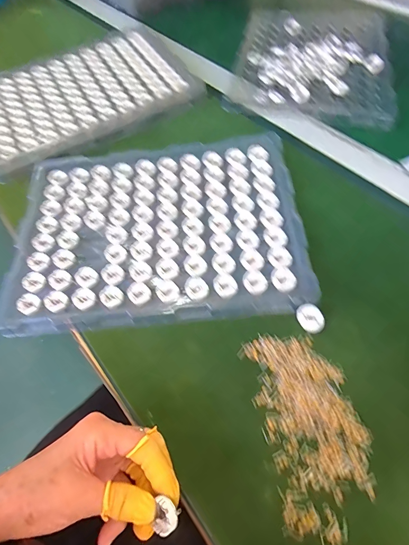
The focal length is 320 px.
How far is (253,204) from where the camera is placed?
0.403m

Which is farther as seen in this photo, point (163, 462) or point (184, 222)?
point (184, 222)

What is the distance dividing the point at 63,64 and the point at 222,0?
488mm

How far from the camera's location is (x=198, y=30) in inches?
34.45

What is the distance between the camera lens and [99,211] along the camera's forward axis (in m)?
0.420

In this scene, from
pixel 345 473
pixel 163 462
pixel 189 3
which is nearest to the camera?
pixel 163 462

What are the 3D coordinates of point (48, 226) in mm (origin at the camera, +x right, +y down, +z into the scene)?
(-201, -59, 419)

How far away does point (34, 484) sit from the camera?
0.698 feet

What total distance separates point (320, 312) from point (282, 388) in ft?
0.277

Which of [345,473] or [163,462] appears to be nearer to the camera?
[163,462]

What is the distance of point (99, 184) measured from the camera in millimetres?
446

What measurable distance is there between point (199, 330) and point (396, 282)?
0.698 ft

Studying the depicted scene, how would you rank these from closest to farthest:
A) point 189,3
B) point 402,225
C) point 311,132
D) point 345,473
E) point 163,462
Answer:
point 163,462, point 345,473, point 402,225, point 311,132, point 189,3

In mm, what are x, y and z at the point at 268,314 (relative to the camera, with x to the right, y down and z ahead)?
(66, 43, 335)

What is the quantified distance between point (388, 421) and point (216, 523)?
0.168m

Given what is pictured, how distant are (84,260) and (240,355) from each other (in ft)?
0.711

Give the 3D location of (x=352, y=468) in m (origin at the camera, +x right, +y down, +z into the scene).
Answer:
(0.121, 0.160, 0.265)

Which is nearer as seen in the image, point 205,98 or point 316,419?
point 316,419

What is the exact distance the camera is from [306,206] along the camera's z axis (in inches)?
15.43

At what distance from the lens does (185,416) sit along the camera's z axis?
30.1 centimetres

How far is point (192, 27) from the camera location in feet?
2.803

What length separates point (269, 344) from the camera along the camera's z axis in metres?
0.322

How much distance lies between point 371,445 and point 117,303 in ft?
0.900
